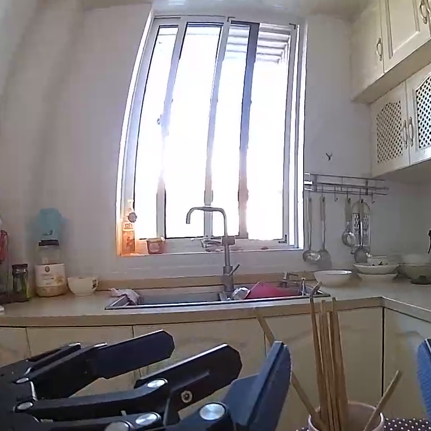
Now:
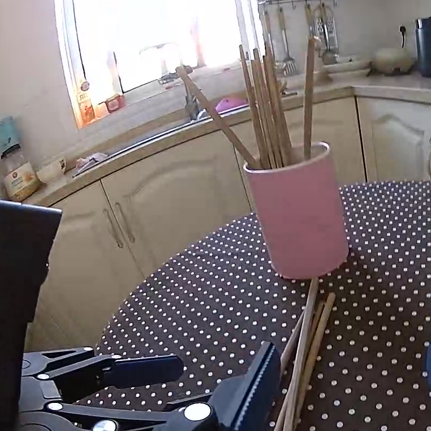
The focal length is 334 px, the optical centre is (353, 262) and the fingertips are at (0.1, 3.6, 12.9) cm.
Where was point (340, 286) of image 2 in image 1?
out of view
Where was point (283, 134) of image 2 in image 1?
[341, 391]
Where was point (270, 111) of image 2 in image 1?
[333, 370]
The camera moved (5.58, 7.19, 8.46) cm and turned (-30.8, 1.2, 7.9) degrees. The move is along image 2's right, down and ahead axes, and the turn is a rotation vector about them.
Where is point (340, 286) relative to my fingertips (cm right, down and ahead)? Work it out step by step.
Same point in image 1: out of view, so can't triangulate
Depth by eye ≈ 29.9 cm
Right of the camera = (x - centre x) * depth / focal length = (340 - 353) * 29.9 / 334 = -1.2 cm
Down from the camera = (y - centre y) * depth / focal length = (286 - 262) * 29.9 / 334 = 2.1 cm
Offset = (right, down, depth) - fingertips = (-1.2, 2.1, 29.9) - (0.1, 3.6, 12.9) = (-1.3, -1.5, 17.0) cm
Between the fingers? no
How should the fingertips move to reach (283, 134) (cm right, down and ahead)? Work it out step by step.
Same point in image 1: (341, 391)
Lens distortion: too large to triangulate
Depth by eye ≈ 30.5 cm
Right of the camera ≈ -6.8 cm
Down from the camera ≈ -12.6 cm
Offset = (right, down, depth) - fingertips = (-6.8, -12.6, 30.5) - (0.1, 3.6, 12.9) = (-6.9, -16.2, 17.6) cm
Between the fingers? no
